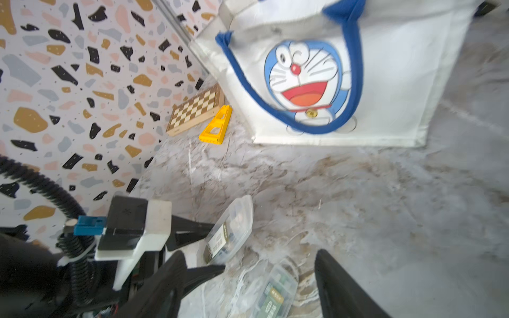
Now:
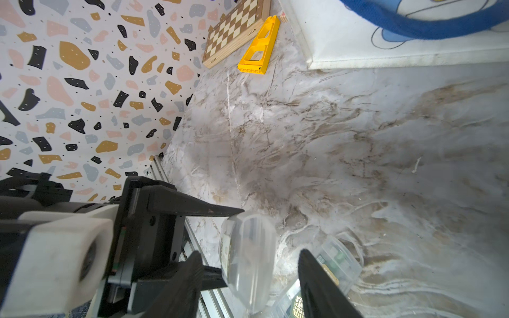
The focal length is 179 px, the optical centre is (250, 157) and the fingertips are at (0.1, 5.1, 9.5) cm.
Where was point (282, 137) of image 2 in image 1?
[237, 192]
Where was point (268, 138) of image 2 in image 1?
[225, 193]
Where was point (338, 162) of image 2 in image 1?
[276, 207]
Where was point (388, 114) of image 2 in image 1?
[302, 173]
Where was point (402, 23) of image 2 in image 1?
[297, 125]
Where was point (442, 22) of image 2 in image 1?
[314, 126]
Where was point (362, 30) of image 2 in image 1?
[281, 124]
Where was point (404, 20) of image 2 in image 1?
[297, 123]
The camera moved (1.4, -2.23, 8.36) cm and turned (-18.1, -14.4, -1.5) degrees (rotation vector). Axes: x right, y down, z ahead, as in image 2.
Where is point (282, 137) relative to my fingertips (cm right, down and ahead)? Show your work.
In image 1: (237, 192)
Lens distortion: small
Without the rotation = (237, 192) rotated by (18.1, 14.4, 1.5) degrees = (282, 135)
Parallax in y = 135 - 137 = -2 px, too small to triangulate
Depth by eye ≈ 31.6 cm
Right of the camera ≈ 5.7 cm
Down from the camera ≈ -3.3 cm
From the fingertips = (right, down, depth) - fingertips = (5.7, -3.3, 31.6) - (0.1, 5.1, 9.5) = (5.6, -8.4, 22.1) cm
Would closing now pinch that exact spot? no
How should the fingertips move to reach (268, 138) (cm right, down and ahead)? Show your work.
In image 1: (225, 193)
Lens distortion: small
Without the rotation = (225, 193) rotated by (18.1, 14.4, 1.5) degrees = (270, 136)
Parallax in x = 270 - 268 = 2 px, too small to triangulate
Depth by eye ≈ 33.8 cm
Right of the camera ≈ 3.4 cm
Down from the camera ≈ -3.3 cm
From the fingertips = (right, down, depth) - fingertips = (3.4, -3.3, 33.8) - (0.1, 5.1, 9.5) = (3.3, -8.4, 24.3) cm
Would closing now pinch that exact spot? no
